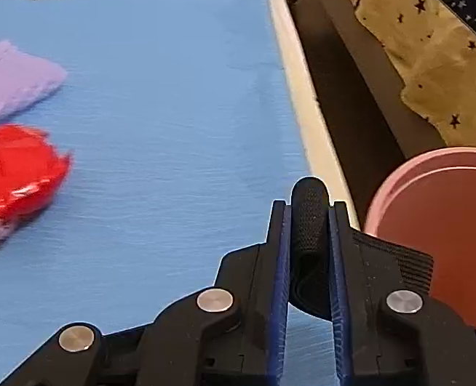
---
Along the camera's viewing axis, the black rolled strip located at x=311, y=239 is 4.5 inches out.
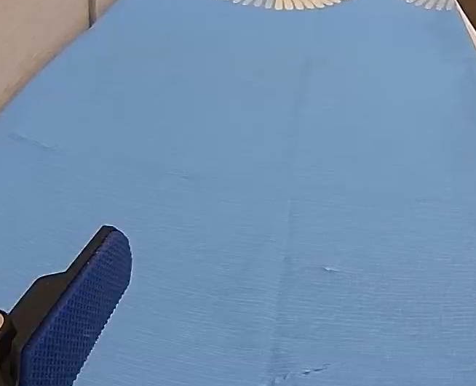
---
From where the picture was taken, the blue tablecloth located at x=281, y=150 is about 13.1 inches away.
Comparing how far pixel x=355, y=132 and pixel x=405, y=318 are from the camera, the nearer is pixel x=405, y=318.
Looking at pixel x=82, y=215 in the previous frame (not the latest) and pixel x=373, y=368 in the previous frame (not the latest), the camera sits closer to pixel x=373, y=368 in the previous frame (not the latest).
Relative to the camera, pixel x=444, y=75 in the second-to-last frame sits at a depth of 19.5 inches.
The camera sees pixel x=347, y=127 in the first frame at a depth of 36.6 inches.
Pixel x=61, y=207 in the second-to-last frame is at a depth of 9.1 inches.
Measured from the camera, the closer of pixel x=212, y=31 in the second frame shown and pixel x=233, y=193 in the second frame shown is pixel x=233, y=193 in the second frame shown.
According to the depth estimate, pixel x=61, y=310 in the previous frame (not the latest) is 7.6 inches from the camera.
